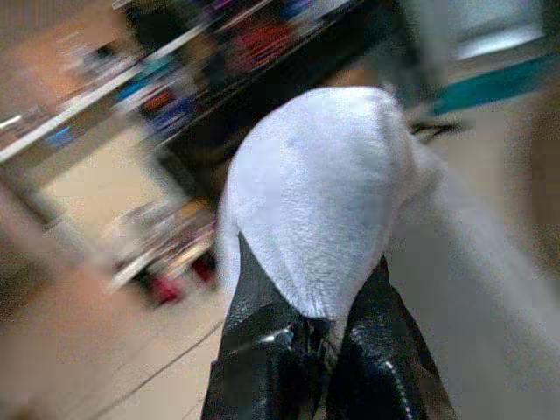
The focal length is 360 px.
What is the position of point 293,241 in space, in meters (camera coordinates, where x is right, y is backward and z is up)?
(0.002, -0.061, -0.006)

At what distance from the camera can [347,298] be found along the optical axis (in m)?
0.058

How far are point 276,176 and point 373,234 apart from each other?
0.068 ft

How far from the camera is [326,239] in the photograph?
5.9 cm

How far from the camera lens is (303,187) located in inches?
2.45

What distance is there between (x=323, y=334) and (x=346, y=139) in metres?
0.033

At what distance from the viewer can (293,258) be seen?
6.0 cm

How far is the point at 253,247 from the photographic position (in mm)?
68

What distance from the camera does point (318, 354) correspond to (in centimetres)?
5.8

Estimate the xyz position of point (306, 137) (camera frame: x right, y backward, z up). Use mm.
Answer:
(5, -67, 13)

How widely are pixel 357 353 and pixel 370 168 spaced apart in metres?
0.029

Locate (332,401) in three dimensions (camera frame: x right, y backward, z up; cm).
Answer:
(0.9, -6.0, -3.3)

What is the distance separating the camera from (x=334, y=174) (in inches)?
2.38

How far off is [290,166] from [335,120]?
0.040 ft

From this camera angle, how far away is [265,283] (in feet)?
0.207

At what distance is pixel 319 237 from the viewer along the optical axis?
59 millimetres

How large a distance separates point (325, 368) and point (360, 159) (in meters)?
0.035
